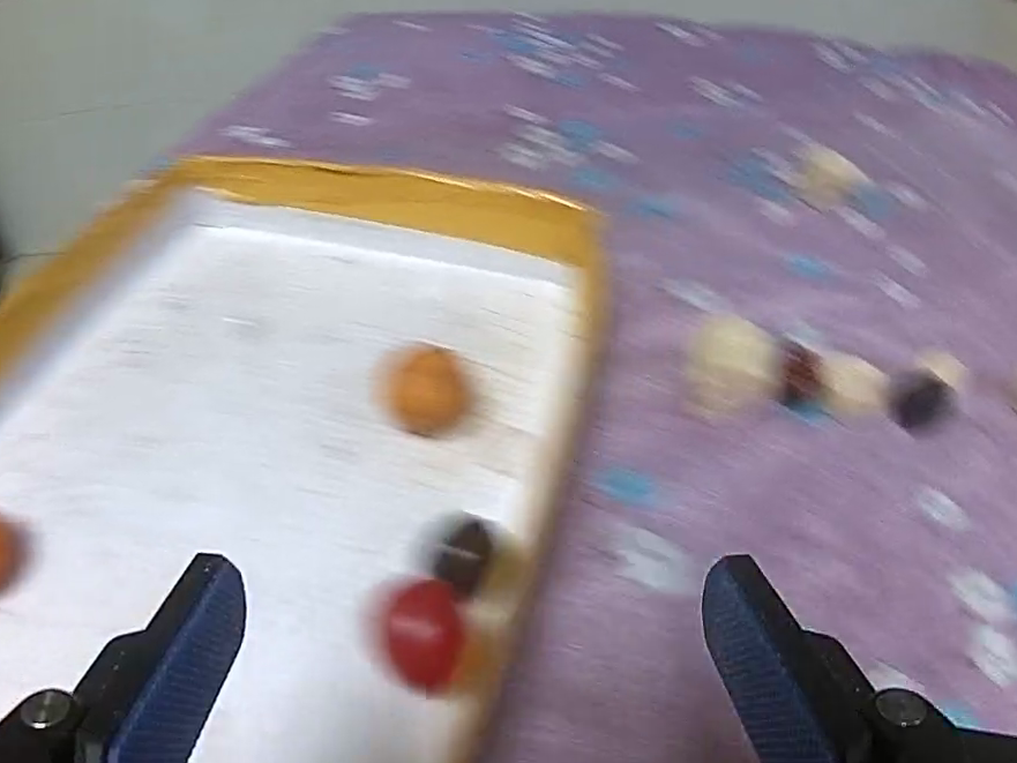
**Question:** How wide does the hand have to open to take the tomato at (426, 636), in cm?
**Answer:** It's about 2.0 centimeters across.

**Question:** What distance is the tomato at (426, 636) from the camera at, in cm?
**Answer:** Roughly 16.6 centimeters.

